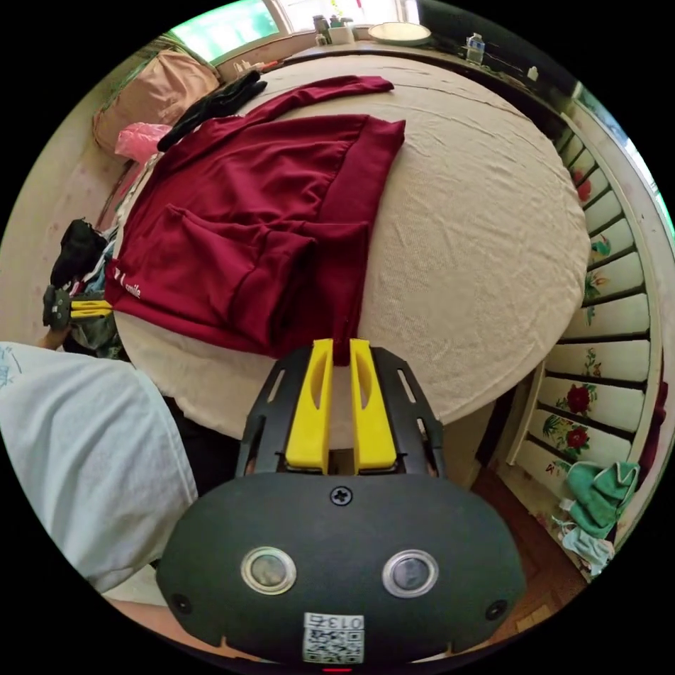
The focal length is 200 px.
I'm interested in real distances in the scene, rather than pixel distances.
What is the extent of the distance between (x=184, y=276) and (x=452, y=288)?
1.043 ft

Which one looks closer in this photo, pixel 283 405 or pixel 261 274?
pixel 283 405

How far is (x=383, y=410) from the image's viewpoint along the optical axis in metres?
0.074

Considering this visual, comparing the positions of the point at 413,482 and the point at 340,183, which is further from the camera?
the point at 340,183

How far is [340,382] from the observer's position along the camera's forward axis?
0.586ft

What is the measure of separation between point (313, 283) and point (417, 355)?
0.378ft

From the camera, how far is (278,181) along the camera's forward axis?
0.642 ft

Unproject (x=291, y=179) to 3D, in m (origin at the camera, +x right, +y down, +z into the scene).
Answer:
(-0.055, -0.187, 0.190)

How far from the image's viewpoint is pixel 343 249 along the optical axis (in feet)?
0.555

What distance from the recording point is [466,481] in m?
0.728

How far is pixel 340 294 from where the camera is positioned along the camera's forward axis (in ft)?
0.564

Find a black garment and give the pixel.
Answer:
[210,108]

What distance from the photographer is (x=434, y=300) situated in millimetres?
170

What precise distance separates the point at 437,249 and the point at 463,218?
5.7cm

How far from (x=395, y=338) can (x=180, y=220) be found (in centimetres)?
36.0

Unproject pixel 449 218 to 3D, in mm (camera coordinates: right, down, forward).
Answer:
(119, -128, 171)

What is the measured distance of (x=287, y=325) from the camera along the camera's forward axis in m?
0.184

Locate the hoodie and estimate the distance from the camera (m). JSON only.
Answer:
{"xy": [259, 204], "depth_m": 0.197}

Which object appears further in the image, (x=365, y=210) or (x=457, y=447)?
(x=457, y=447)
